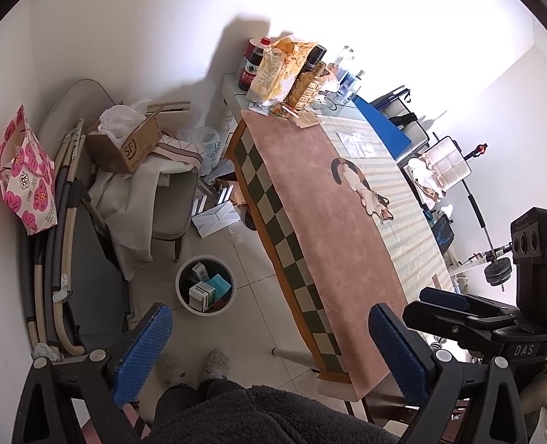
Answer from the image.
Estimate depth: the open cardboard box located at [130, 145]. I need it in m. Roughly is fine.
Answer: Approximately 0.57 meters
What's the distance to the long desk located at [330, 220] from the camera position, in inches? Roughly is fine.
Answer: Approximately 26 inches
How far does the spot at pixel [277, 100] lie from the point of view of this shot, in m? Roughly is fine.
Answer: Approximately 0.75 meters
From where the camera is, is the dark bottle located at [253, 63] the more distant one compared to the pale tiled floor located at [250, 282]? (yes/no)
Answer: No
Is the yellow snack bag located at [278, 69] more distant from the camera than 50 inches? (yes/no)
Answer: No
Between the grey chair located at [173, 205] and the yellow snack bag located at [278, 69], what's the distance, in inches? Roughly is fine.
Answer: Approximately 22 inches
